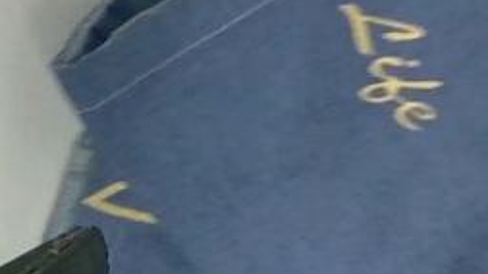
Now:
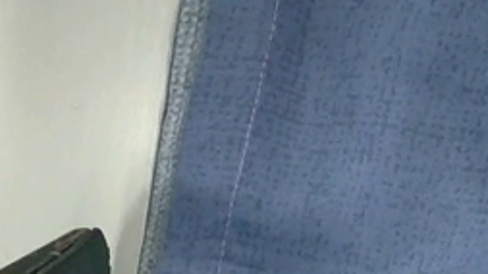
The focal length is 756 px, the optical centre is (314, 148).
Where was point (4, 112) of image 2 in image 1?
out of view
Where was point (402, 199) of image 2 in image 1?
out of view
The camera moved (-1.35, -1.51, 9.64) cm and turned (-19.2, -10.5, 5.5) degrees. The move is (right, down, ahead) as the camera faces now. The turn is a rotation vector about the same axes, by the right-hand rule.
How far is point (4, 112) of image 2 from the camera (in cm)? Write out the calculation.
Same point in image 1: out of view, so can't triangulate
Depth ≈ 23.1 cm
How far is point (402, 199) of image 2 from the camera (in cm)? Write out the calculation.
Same point in image 1: out of view, so can't triangulate
Depth ≈ 24.5 cm
